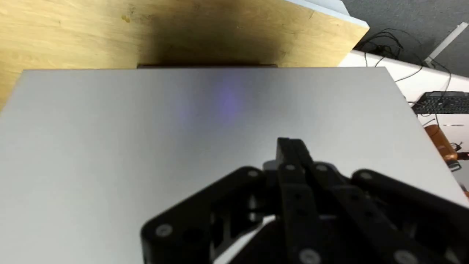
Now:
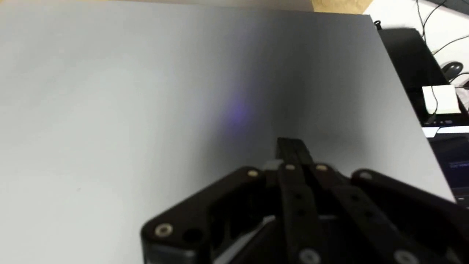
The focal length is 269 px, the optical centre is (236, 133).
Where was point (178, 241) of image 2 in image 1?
on the gripper
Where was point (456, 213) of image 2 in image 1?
on the gripper
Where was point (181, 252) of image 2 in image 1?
on the gripper
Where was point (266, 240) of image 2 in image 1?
on the gripper
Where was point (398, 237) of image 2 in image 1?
on the gripper
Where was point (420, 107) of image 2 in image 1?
hidden
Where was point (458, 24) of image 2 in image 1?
[395, 71]
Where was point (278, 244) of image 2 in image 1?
on the gripper
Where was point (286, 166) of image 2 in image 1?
on the gripper
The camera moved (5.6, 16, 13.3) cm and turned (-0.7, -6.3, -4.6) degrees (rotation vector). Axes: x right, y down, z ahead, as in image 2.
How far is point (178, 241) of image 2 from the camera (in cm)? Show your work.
In image 1: it moves with the camera, so can't triangulate
Estimated depth ~ 8.3 cm
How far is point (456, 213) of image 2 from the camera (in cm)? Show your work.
In image 1: it moves with the camera, so can't triangulate
Estimated depth ~ 9.6 cm
